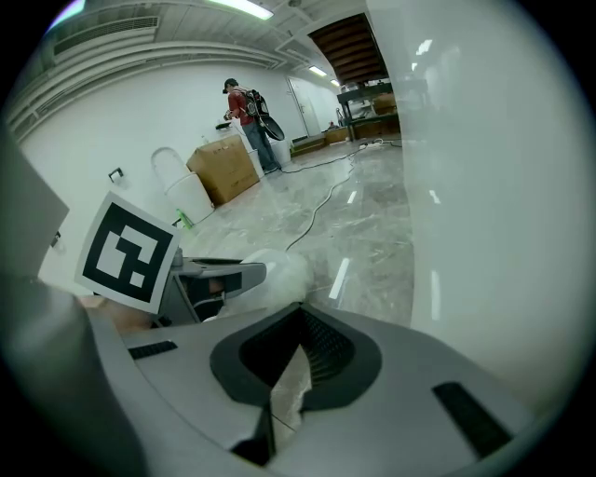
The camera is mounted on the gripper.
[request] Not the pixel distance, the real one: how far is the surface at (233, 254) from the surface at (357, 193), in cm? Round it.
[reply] 56
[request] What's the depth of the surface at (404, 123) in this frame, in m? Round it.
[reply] 0.28
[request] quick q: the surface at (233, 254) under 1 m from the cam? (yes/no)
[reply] yes
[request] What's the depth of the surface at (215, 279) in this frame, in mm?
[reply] 120
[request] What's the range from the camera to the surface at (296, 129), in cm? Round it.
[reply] 340
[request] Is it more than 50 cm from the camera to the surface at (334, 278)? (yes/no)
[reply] no
